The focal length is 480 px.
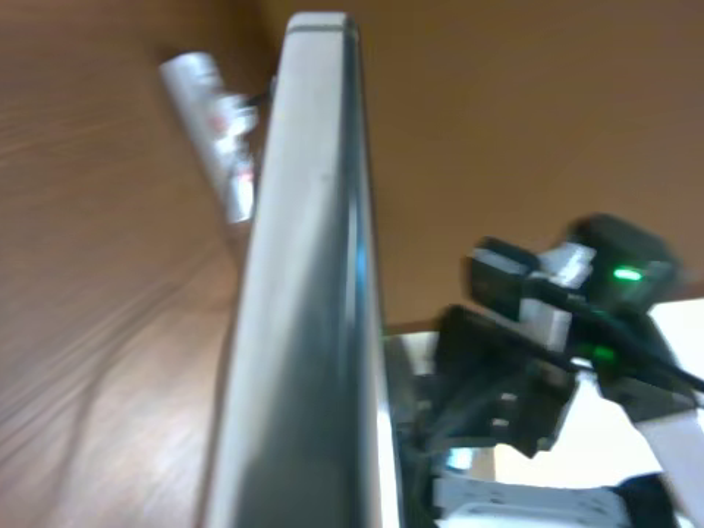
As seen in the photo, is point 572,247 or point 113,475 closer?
point 572,247

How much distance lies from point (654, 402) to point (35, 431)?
443 millimetres

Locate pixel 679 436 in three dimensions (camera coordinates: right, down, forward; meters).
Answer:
(0.264, 0.139, 0.391)

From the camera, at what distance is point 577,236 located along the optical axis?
13.42 inches

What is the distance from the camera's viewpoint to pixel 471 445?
0.302 m

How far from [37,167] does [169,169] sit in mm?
161

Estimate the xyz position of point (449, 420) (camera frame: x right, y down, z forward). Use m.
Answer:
(0.056, 0.091, 0.278)

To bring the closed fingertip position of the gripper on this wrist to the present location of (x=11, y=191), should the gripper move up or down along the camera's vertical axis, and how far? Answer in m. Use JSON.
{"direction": "up", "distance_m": 0.087}

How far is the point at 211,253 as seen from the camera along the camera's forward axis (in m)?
0.546

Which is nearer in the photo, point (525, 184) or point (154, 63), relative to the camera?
point (154, 63)

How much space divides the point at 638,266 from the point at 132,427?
39.8 centimetres

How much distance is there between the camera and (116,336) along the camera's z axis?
1.281 feet

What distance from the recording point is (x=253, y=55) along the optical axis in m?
0.782

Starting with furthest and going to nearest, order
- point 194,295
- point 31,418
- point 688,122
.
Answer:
point 688,122
point 194,295
point 31,418

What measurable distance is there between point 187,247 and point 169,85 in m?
0.195

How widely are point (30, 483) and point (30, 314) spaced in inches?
4.40

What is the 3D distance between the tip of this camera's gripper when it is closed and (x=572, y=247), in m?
0.288

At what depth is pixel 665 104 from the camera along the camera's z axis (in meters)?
0.771

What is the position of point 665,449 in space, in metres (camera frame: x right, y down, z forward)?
(0.260, 0.155, 0.404)

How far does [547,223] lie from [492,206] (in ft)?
0.346

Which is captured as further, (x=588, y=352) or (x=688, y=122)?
(x=688, y=122)

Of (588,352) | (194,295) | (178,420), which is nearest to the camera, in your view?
(588,352)

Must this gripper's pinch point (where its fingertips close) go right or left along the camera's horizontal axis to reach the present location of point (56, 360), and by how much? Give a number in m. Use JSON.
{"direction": "left", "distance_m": 0.210}

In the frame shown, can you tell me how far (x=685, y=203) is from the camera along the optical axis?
819 millimetres

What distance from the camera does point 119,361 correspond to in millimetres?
388

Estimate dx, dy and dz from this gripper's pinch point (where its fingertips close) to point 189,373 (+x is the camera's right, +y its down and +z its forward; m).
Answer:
(-0.156, 0.075, 0.370)

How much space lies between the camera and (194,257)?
512 millimetres
